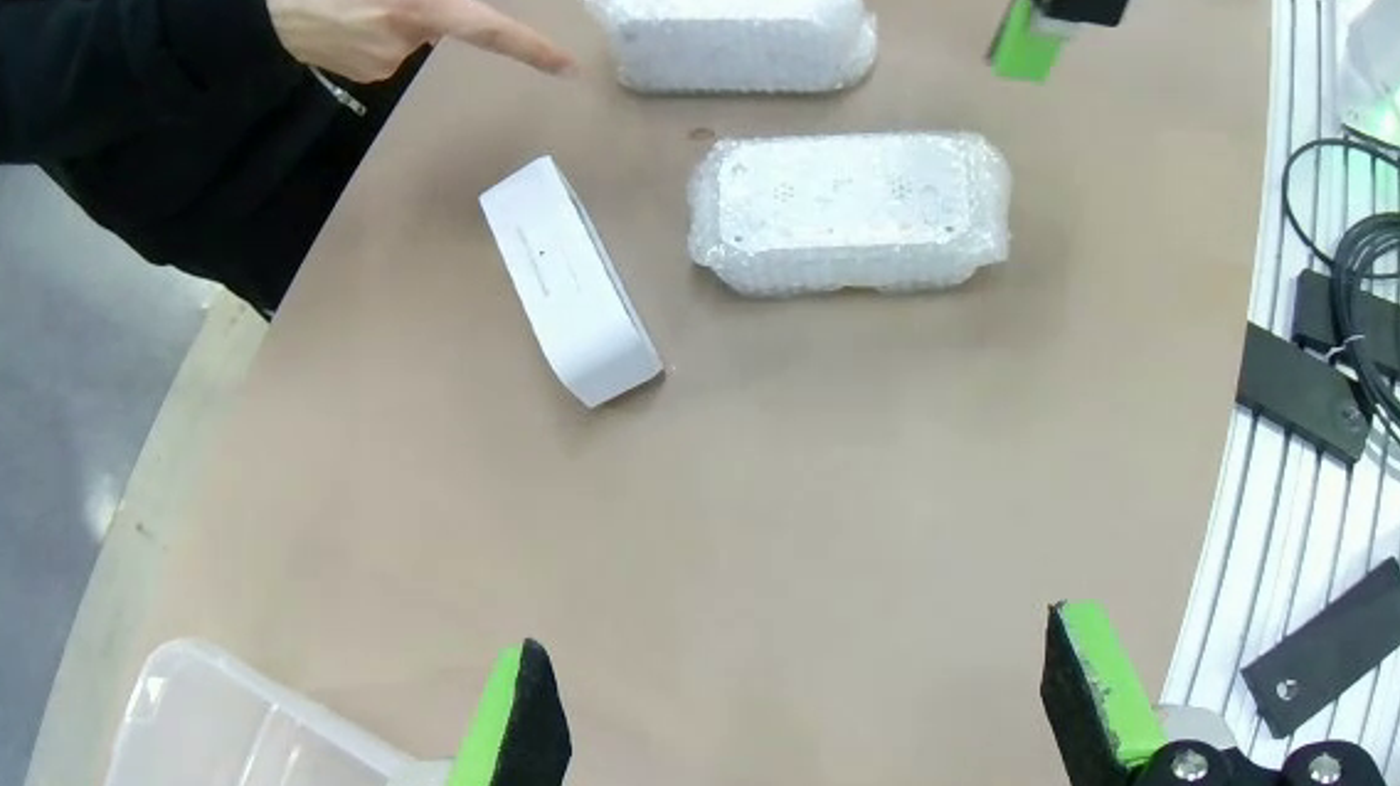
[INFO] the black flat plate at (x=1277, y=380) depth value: 58.4 centimetres
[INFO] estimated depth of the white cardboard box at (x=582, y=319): 44.5 centimetres
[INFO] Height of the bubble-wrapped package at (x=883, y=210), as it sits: 5.2 centimetres
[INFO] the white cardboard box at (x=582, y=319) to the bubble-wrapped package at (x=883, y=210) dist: 16.7 centimetres
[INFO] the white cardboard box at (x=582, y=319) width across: 5.0 centimetres
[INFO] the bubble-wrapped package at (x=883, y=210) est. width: 8.4 centimetres
